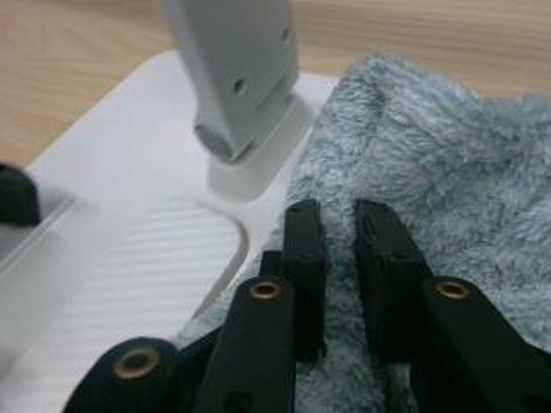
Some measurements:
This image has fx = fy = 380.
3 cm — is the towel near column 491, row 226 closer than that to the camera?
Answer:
No.
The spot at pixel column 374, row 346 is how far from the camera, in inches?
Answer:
2.7 in.
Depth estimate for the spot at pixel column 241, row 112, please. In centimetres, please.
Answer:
10.2 cm.
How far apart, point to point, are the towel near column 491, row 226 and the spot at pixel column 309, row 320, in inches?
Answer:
1.9 in.
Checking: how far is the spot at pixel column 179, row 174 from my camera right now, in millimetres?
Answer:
140 mm.
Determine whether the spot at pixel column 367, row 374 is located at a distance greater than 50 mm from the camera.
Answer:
Yes.
